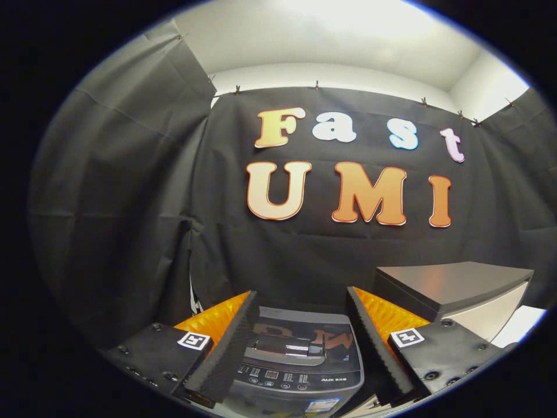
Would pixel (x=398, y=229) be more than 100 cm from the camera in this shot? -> nope
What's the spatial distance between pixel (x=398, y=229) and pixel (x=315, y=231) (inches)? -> Somewhere around 16.0 in.
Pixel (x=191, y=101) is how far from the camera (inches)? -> Approximately 33.2 in.
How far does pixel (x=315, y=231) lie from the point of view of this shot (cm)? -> Pixel (x=315, y=231) sits about 87.1 cm away.
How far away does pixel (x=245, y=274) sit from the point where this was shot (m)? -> The depth is 0.932 m.
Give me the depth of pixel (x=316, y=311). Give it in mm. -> Close to 810 mm.
